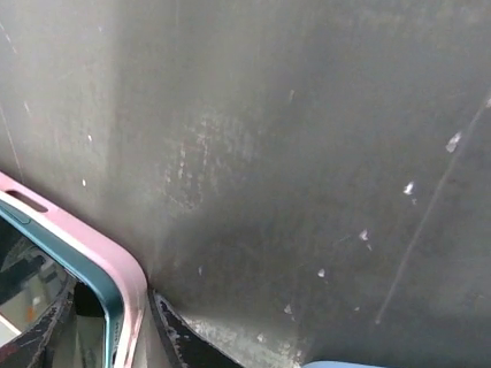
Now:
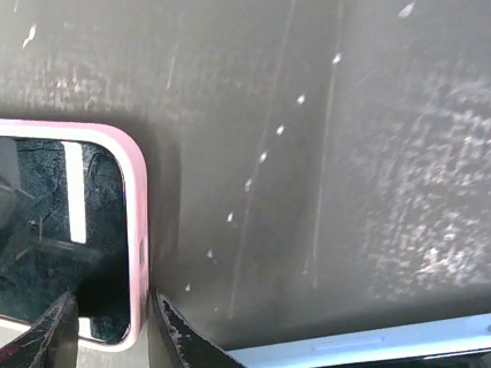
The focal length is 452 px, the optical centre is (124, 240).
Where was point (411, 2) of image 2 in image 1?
out of view
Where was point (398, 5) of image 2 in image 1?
out of view
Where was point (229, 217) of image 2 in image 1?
[408, 189]
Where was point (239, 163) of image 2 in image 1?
[447, 106]
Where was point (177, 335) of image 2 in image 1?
on the gripper
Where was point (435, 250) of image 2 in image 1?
out of view
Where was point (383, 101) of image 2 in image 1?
out of view
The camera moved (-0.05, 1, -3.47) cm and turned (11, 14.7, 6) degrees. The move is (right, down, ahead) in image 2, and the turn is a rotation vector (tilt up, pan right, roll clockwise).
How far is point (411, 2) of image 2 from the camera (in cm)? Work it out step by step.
In image 1: out of view, so can't triangulate
Depth by eye: about 9.6 cm
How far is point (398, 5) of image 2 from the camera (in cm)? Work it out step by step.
In image 1: out of view, so can't triangulate
Depth by eye: about 9.7 cm
